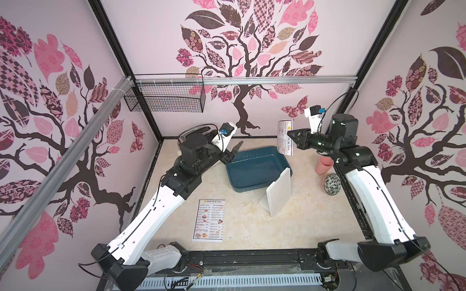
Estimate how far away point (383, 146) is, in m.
0.815
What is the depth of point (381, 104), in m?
0.818
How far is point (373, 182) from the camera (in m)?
0.436
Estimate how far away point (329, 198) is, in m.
0.946
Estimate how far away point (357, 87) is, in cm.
96.4
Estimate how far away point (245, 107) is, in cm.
112.0
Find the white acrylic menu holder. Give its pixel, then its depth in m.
(280, 189), 0.891 m
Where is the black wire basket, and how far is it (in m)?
(187, 97), 0.817 m
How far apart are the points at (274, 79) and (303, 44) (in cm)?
19.9
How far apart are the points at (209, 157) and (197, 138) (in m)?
0.080
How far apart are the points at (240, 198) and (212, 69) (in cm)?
69.6
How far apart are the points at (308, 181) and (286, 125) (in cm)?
48.8
